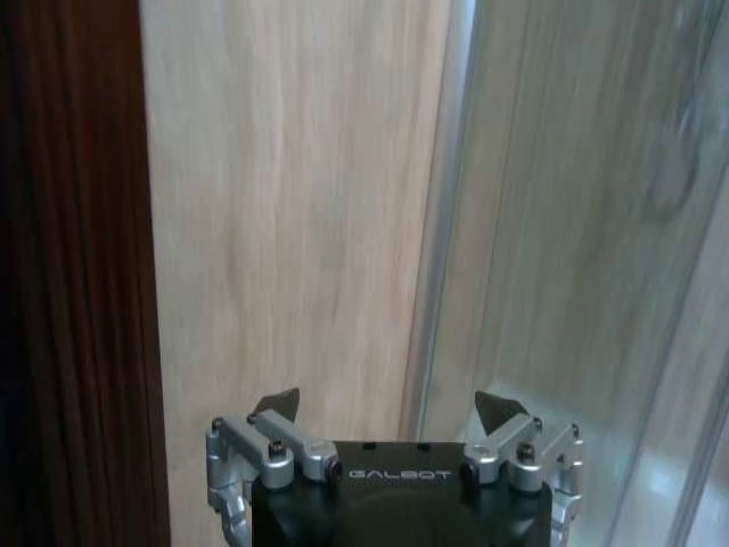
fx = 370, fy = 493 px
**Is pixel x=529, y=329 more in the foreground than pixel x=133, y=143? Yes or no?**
No.

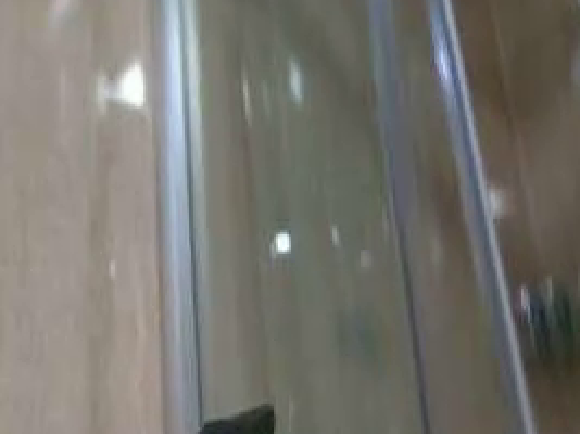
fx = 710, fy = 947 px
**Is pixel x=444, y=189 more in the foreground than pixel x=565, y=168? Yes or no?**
Yes.

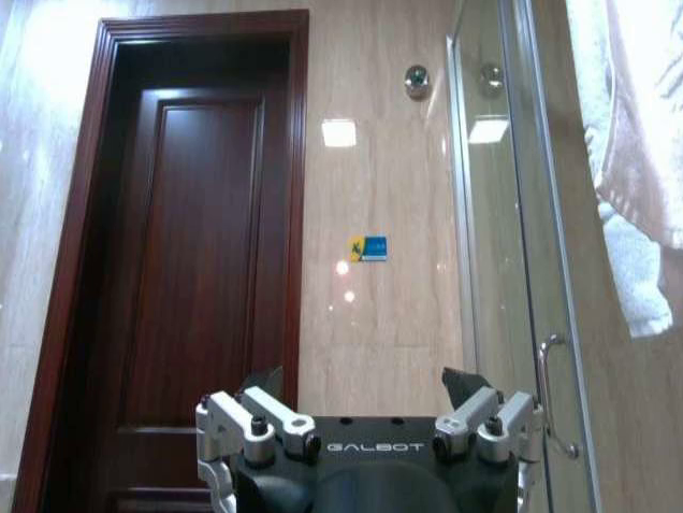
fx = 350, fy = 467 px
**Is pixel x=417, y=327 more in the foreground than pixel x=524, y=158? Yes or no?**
No.

